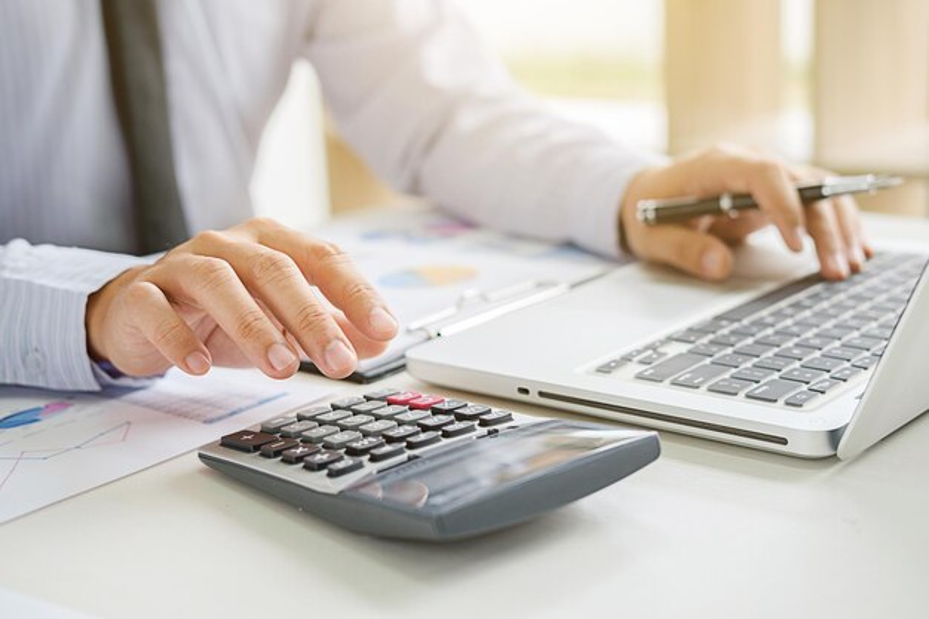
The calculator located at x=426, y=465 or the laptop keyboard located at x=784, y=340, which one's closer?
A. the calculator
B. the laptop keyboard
A
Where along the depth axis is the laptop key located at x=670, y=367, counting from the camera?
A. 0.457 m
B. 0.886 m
B
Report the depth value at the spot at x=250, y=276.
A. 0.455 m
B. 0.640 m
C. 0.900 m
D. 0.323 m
C
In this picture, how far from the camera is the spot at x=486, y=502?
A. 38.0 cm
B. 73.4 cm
B
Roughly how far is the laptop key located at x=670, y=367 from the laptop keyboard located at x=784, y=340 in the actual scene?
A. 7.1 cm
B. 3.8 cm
A
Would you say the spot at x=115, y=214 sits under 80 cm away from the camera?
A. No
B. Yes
A
